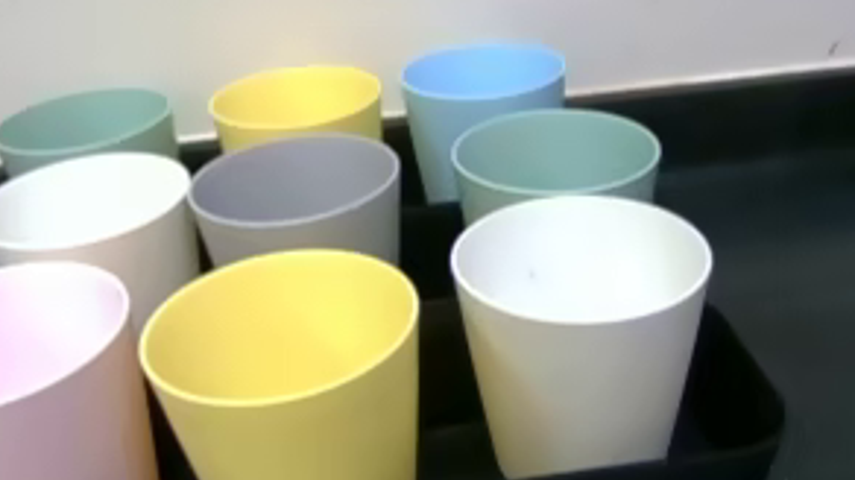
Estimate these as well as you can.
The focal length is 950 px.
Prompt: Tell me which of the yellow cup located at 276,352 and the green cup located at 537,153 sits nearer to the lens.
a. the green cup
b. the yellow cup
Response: b

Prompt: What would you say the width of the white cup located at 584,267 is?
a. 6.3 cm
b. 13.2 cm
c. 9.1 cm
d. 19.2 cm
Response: a

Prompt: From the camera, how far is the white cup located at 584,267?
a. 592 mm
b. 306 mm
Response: b

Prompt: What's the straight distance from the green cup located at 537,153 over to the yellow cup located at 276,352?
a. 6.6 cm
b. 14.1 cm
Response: b

